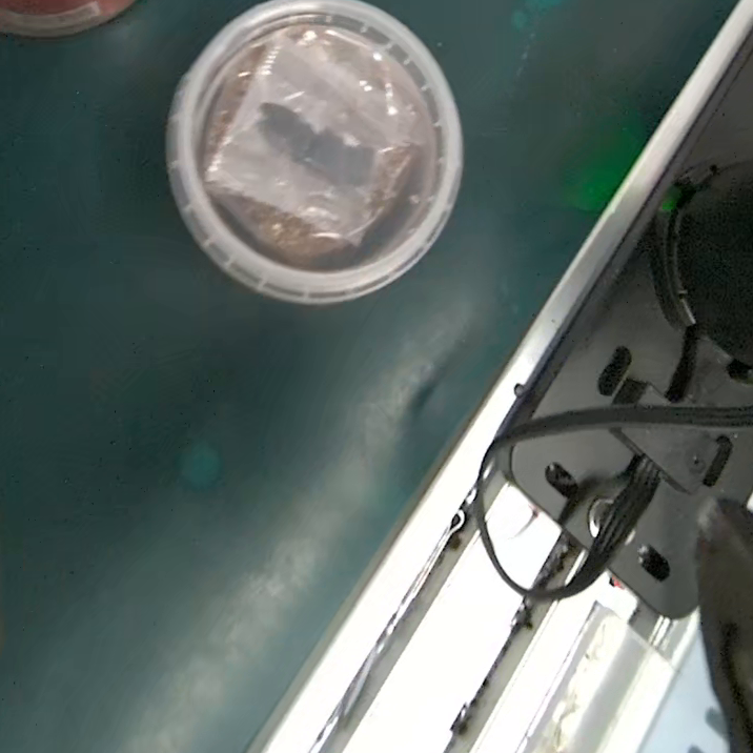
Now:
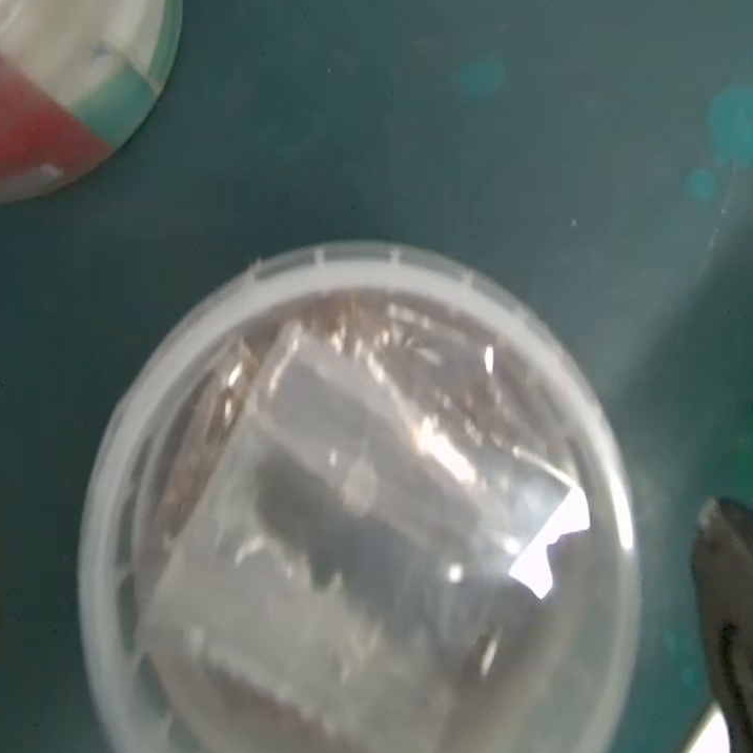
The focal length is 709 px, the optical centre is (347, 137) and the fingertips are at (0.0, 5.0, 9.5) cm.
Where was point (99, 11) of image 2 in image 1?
out of view
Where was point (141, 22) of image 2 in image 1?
out of view
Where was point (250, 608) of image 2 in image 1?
[263, 172]
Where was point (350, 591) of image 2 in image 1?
[314, 164]
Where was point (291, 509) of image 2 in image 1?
[282, 128]
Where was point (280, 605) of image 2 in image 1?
[278, 171]
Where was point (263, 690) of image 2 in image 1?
[272, 207]
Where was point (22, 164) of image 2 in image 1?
out of view
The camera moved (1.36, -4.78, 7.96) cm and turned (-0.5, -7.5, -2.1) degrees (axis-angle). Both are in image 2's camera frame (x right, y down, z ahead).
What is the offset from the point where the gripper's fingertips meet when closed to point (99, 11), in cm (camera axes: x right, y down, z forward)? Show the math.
Match in image 1: out of view, so can't triangulate
Estimated depth ≈ 11.4 cm
Right of the camera = (x - centre x) · depth / focal length = (99 - 347) · 11.4 / 709 = -4.0 cm
Down from the camera = (y - centre y) · depth / focal length = (11 - 137) · 11.4 / 709 = -2.0 cm
From the fingertips = (right, down, depth) - fingertips = (-4.0, -2.0, 11.4) - (0.0, 5.0, 9.5) = (-4.0, -7.0, 1.9) cm
Would the fingertips close on that exact spot? no
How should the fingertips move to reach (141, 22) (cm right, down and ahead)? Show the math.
Match in image 1: out of view, so can't triangulate
Estimated depth ≈ 13.3 cm
Right of the camera ≈ -3.9 cm
Down from the camera ≈ -2.0 cm
From the fingertips = (right, down, depth) - fingertips = (-3.9, -2.0, 13.3) - (0.0, 5.0, 9.5) = (-3.9, -7.0, 3.8) cm
Would the fingertips close on that exact spot? no
